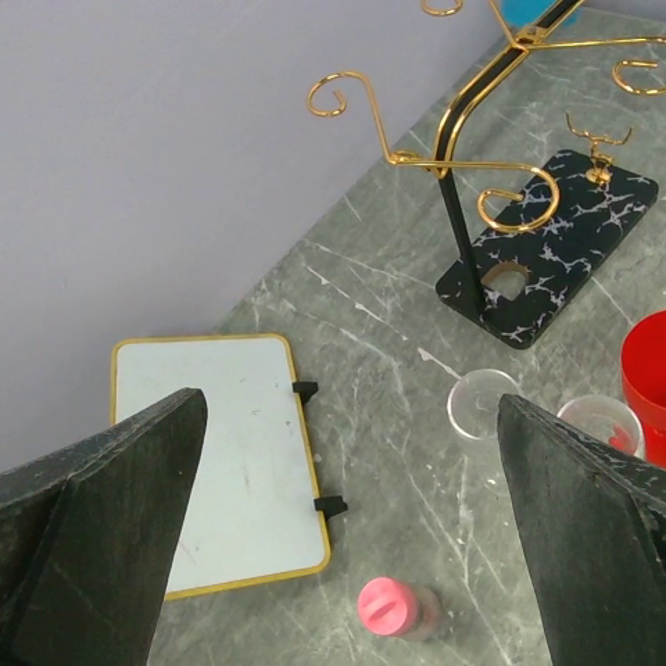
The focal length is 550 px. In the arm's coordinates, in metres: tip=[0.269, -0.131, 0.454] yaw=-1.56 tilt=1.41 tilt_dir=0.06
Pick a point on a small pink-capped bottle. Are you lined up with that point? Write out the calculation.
Small pink-capped bottle: pixel (398, 609)
Where the gripper would land if it went straight down: (517, 581)
Gap right in the picture ≈ -0.081 m
Gap up in the picture ≈ -0.030 m
Picture right, in the arm's axes = (cos(yaw), sin(yaw)) = (cos(-1.56), sin(-1.56)) = (0.011, -1.000)
Picture up, in the arm's axes = (-sin(yaw), cos(yaw)) = (1.000, 0.011)
Move = gap right × picture right + gap up × picture up = -0.081 × (0.011, -1.000) + (-0.030) × (1.000, 0.011) = (-0.031, 0.081) m
New position = tip + move = (0.269, -0.131) + (-0.031, 0.081) = (0.238, -0.050) m
Length of the move = √((-0.031)² + 0.081²) = 0.087 m
Lined up (within 0.02 m)? 0.087 ≥ 0.02, so no
